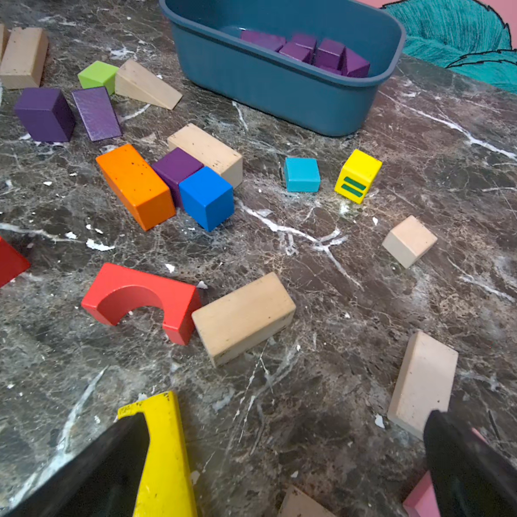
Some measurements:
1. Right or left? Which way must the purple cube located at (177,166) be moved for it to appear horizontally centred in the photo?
Right.
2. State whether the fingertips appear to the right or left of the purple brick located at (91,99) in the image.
Right.
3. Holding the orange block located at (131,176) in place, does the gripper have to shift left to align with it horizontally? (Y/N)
Y.
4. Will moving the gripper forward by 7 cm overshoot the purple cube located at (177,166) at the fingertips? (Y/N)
N.
